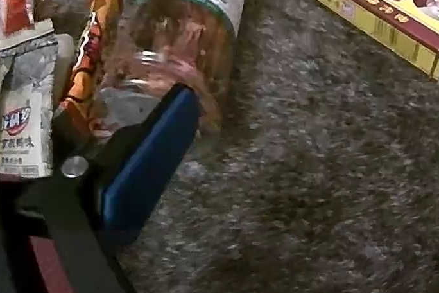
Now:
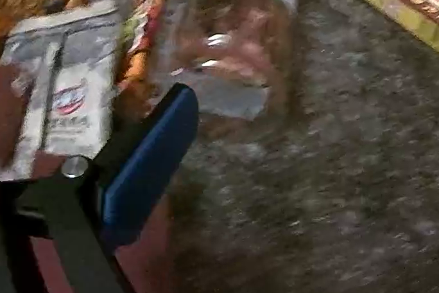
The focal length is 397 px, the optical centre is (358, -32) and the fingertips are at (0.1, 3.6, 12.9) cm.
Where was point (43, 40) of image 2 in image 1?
out of view
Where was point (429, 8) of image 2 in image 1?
[386, 8]
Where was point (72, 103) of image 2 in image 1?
[18, 124]
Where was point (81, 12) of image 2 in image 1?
[28, 33]
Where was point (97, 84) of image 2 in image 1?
[39, 105]
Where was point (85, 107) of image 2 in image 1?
[28, 128]
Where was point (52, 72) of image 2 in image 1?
[1, 95]
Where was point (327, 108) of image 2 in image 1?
[273, 122]
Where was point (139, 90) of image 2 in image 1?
[82, 109]
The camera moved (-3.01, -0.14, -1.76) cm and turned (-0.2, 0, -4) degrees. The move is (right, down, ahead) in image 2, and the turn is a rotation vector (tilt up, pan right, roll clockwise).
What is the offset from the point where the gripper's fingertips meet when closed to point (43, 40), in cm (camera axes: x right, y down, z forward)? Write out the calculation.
Same point in image 1: out of view, so can't triangulate
Estimated depth ≈ 15.7 cm
Right of the camera ≈ -16.6 cm
Down from the camera ≈ 3.8 cm
From the fingertips = (right, down, depth) - fingertips = (-16.6, 3.8, 15.7) - (0.1, 3.6, 12.9) = (-16.7, 0.2, 2.8) cm
If I closed now, would that point be between the fingertips? no
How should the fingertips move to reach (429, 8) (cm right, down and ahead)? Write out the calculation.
Same point in image 1: (386, 8)
Lens distortion: small
With the camera's turn undone = (386, 8) rotated by (0.2, 0, 4) degrees = (383, 8)
Shift in x = 383 - 429 = -46 px
Pixels from centre = 383 - 358 = 25 px
Depth = (focal length * move right - pixels from centre * move ahead) / shift = (397 * (-3.01) - 25 * (-1.76)) / (-46) = (-1194.97 - (-44)) / (-46) = -1150.97 / (-46) = 25.0 cm
Right of the camera ≈ 4.6 cm
Down from the camera ≈ 2.6 cm
From the fingertips = (right, down, depth) - fingertips = (4.6, 2.6, 25.0) - (0.1, 3.6, 12.9) = (4.5, -1.0, 12.1) cm
If I closed now, would that point be between the fingertips? no
